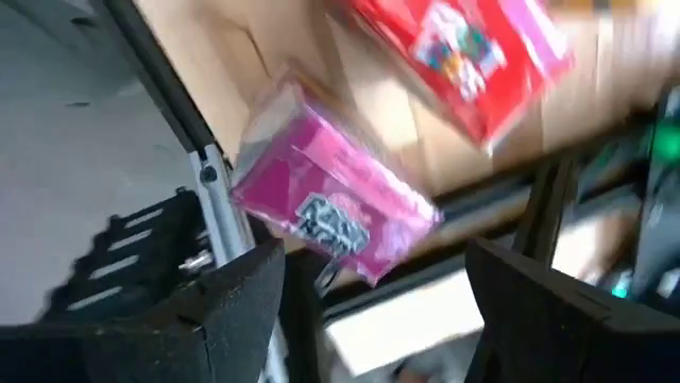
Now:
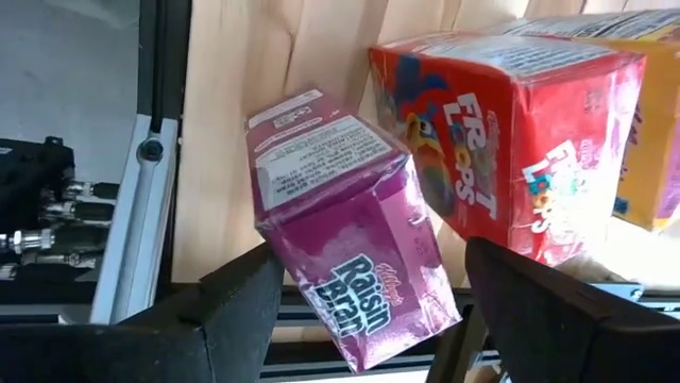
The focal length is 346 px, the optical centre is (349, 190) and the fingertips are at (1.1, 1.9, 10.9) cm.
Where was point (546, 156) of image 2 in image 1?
[422, 26]
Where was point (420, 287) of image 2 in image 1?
[380, 202]
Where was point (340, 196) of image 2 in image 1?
[275, 159]
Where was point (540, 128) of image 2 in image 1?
[402, 11]
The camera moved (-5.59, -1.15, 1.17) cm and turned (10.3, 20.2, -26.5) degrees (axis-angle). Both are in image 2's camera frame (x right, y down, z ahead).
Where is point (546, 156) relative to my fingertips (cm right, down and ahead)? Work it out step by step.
Same point in image 1: (422, 26)
Lens distortion: small
Corrected for the turn = (422, 26) rotated by (-10.3, -20.2, 26.5) degrees = (348, 118)
Disparity in x = 348 - 546 = -198 px
Pixels from centre = 348 - 349 = -1 px
Depth = (focal length * move right - pixels from centre * move ahead) / disparity = (346 * (-5.59) - (-1) * 1.17) / (-198) = (-1934.14 - (-1.17)) / (-198) = -1932.97 / (-198) = 9.8 cm
Right of the camera = (x - centre x) * depth / focal length = (546 - 349) * 9.8 / 346 = 5.6 cm
Down from the camera = (y - centre y) * depth / focal length = (156 - 190) * 9.8 / 346 = -1.0 cm
From the fingertips = (right, down, depth) - fingertips = (5.6, -1.0, 9.8) - (1.1, 1.9, 10.9) = (4.5, -2.9, -1.1) cm
Would closing now pinch that exact spot? no
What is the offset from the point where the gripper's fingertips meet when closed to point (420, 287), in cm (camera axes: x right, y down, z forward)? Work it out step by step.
Same point in image 1: (380, 202)
Lens distortion: small
Corrected for the turn = (380, 202) rotated by (-10.3, -20.2, 26.5) degrees = (235, 250)
Disparity in x = 235 - 420 = -185 px
Pixels from centre = 235 - 349 = -114 px
Depth = (focal length * move right - pixels from centre * move ahead) / disparity = (346 * (-5.59) - (-114) * 1.17) / (-185) = (-1934.14 - (-133.38)) / (-185) = -1800.76 / (-185) = 9.7 cm
Right of the camera = (x - centre x) * depth / focal length = (420 - 349) * 9.7 / 346 = 2.0 cm
Down from the camera = (y - centre y) * depth / focal length = (287 - 190) * 9.7 / 346 = 2.7 cm
From the fingertips = (right, down, depth) - fingertips = (2.0, 2.7, 9.7) - (1.1, 1.9, 10.9) = (0.9, 0.8, -1.2) cm
Would closing now pinch that exact spot? yes
